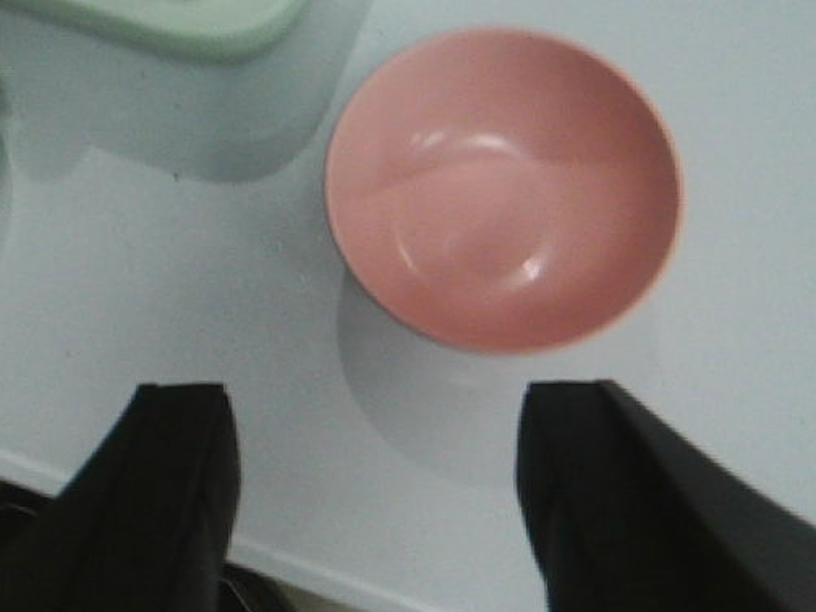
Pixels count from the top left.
**Question:** need width of the bowl at <502, 177>
(in centimeters) Answer in a sentence.
**Answer:** In reality, the bowl at <502, 177> is 14 cm wide.

**Question:** Estimate depth: the bowl at <502, 177>. (in centimeters) Answer in a sentence.
**Answer:** Judging by eye, the bowl at <502, 177> is 35 cm from the camera.

